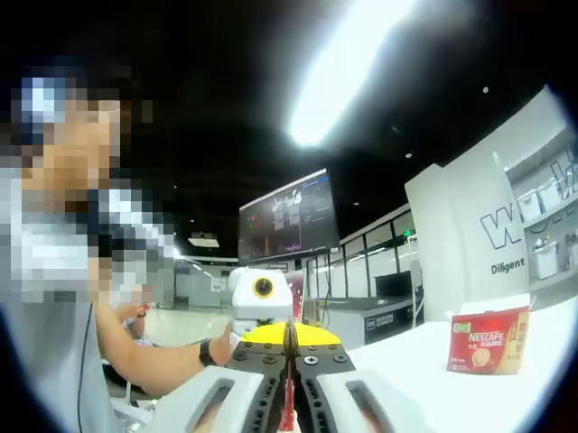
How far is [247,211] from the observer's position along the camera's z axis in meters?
1.049

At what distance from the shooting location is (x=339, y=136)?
1.968m

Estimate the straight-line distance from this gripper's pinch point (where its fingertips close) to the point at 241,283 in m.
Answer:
0.125

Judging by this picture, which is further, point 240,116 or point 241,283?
point 240,116

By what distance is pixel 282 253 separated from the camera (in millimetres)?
841

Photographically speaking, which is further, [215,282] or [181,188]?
[215,282]

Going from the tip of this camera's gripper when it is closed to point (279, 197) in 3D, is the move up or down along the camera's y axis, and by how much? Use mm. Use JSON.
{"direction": "up", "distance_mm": 232}

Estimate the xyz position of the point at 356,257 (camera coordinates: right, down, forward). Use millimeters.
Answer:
(1789, 648, 4956)

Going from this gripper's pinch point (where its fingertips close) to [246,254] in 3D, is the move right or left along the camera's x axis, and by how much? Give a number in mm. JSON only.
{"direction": "left", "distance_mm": 246}

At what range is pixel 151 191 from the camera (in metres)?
2.705

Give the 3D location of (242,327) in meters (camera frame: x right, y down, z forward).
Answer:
(-0.056, 0.110, 0.201)

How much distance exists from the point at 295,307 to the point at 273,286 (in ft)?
1.834

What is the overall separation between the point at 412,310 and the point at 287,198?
256.1cm

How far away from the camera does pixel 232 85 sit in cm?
131.1

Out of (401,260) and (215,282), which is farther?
(215,282)

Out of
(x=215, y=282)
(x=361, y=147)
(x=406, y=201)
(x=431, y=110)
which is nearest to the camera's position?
(x=431, y=110)

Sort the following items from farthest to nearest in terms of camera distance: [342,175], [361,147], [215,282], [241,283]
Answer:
[215,282], [342,175], [361,147], [241,283]

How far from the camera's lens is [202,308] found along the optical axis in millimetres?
4626

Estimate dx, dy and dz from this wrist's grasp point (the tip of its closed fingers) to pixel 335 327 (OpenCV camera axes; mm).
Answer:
(645, 1301, 2366)

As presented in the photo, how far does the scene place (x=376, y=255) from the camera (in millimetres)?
4251

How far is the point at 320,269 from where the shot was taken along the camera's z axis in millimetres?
5890

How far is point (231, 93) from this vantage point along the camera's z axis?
139.9 centimetres

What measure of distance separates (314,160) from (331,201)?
183.9 centimetres

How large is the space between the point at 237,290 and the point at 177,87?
2053 mm

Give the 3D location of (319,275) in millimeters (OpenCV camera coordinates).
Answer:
(908, 1314, 5859)

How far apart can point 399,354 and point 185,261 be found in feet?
18.188

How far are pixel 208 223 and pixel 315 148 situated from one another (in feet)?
9.324
